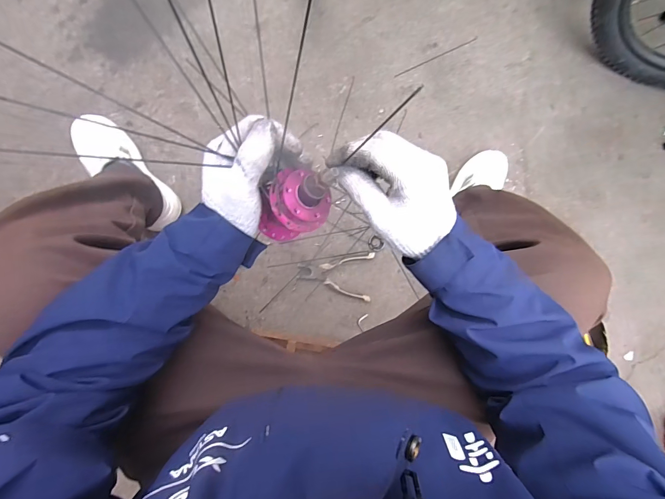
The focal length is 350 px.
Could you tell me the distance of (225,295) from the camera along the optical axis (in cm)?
83.0

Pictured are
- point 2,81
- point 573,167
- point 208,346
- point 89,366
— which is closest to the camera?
point 89,366

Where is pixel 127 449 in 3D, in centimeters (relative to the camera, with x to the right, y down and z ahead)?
(-24.7, 24.2, 41.9)

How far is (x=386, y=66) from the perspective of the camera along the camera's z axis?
924 millimetres

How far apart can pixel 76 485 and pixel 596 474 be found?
0.348 metres

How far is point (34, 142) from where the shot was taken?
0.786 m

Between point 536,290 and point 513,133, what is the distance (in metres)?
0.737

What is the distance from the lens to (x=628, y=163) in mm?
1013

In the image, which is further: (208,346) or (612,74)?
(612,74)

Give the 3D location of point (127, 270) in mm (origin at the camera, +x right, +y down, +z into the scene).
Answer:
(-193, 21, 332)

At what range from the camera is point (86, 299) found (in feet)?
1.051

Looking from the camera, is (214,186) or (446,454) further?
(214,186)

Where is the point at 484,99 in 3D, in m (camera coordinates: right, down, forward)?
(0.404, -0.397, 0.953)

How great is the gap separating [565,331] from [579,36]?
3.349 feet

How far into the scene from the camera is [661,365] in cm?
97.4

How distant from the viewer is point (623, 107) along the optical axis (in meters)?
1.027

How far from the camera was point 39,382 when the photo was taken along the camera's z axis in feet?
0.915

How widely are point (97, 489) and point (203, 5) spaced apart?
963 mm

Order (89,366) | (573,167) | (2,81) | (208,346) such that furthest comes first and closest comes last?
(573,167)
(2,81)
(208,346)
(89,366)

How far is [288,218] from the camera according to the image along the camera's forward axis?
14.09 inches

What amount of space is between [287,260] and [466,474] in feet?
2.199

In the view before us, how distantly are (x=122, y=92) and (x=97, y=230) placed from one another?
54.2 centimetres
